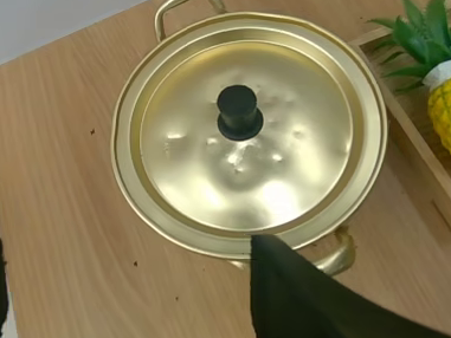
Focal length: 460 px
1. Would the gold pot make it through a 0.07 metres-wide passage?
no
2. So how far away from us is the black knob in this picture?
approx. 0.262 metres
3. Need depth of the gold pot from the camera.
approx. 0.278 metres
